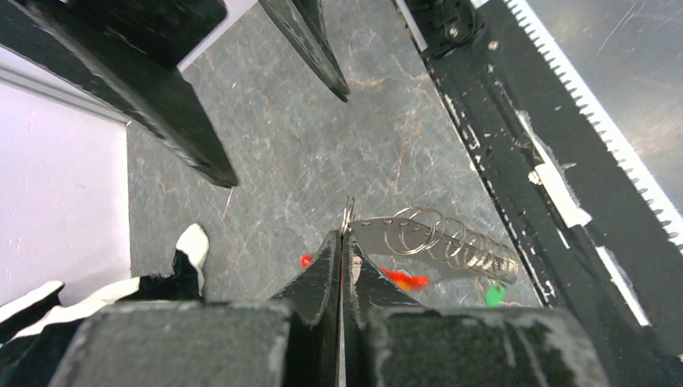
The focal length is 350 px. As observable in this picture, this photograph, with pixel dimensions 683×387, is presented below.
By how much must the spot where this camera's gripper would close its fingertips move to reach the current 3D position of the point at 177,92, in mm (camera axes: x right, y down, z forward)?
(-73, -64, 3)

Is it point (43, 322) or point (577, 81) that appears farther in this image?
point (43, 322)

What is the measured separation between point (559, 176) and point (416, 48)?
9.79 inches

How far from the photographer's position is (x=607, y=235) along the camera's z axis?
319 mm

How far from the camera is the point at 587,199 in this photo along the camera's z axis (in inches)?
13.09

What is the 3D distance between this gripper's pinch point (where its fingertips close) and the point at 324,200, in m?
0.353

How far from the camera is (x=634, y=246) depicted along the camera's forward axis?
0.307m

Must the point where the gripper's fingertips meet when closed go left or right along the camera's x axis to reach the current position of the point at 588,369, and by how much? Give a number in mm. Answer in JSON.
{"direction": "right", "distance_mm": 23}

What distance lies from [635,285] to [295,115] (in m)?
0.475

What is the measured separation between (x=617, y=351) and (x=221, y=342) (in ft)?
1.258

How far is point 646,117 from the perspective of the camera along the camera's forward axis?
322 millimetres

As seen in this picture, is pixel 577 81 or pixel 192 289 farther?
pixel 192 289

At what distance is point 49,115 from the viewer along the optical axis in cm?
75.8

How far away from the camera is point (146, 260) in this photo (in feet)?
2.306

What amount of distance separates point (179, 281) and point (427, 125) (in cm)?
45.7

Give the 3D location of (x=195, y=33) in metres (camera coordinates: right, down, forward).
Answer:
(-0.072, -0.076, 0.164)

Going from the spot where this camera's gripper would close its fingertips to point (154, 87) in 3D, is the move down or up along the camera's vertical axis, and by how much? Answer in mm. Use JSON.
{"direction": "up", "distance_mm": 61}

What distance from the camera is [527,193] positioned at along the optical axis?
0.364 meters

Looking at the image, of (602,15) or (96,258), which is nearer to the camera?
(602,15)

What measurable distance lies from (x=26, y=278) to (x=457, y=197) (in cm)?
73.8

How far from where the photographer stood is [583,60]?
360 mm

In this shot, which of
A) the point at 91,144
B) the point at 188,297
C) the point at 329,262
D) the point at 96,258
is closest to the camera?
the point at 329,262

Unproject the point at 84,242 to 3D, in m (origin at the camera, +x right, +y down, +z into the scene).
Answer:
(-0.540, 0.098, 0.711)

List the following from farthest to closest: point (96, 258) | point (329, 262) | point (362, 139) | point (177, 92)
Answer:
point (96, 258) > point (362, 139) > point (177, 92) > point (329, 262)

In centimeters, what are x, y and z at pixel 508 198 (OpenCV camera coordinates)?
(17.3, 0.4, 37.3)

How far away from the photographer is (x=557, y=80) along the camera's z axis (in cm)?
36.9

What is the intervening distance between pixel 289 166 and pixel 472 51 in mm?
304
